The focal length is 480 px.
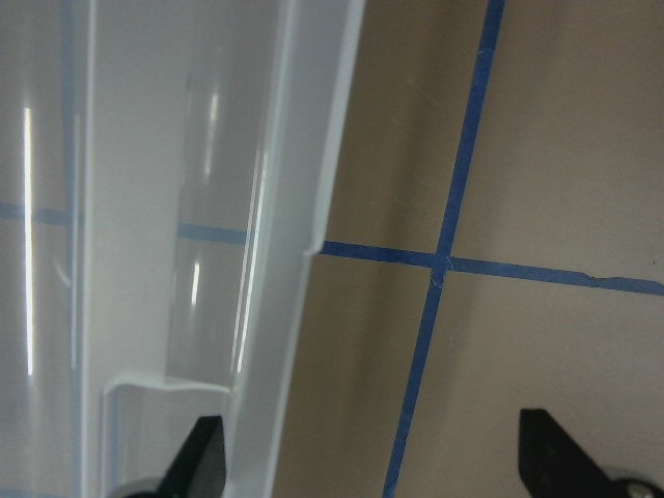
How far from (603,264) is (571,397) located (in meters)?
0.111

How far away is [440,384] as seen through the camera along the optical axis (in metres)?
0.367

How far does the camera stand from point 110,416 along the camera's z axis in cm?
36.6

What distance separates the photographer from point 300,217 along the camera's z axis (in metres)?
0.321

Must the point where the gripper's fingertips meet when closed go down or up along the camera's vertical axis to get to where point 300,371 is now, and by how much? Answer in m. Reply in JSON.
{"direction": "down", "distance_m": 0.034}

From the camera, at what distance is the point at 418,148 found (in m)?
0.309

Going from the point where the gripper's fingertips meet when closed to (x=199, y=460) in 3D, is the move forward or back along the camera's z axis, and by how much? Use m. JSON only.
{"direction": "back", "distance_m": 0.041}

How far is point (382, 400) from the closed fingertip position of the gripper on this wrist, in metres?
0.220

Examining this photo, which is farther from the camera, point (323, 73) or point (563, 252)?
point (563, 252)

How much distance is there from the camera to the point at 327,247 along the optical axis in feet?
1.078

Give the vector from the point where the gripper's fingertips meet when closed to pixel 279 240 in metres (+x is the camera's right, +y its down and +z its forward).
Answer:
(-0.049, -0.064, 0.165)

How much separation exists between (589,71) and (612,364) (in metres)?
0.216

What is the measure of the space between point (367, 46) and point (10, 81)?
21.5cm

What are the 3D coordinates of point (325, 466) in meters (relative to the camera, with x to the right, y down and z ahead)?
(-0.007, 0.175, 0.389)

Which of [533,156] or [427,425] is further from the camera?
[427,425]

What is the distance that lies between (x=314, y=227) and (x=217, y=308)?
0.298 feet

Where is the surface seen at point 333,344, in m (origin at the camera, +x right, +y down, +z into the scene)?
(0.000, 0.070, 0.353)

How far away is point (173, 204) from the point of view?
31.5 cm

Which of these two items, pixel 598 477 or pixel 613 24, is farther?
pixel 613 24

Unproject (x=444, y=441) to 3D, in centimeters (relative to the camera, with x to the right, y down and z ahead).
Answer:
(8.8, 15.3, 38.4)

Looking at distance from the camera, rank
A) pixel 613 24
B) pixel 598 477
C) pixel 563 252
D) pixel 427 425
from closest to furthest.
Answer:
pixel 598 477, pixel 613 24, pixel 563 252, pixel 427 425

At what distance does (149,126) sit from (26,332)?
6.94 inches

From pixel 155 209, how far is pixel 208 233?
37mm

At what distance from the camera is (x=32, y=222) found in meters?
0.316

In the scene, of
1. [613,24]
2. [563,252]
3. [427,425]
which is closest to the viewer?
[613,24]

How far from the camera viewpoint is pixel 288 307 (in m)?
0.342

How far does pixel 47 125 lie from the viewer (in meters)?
0.296
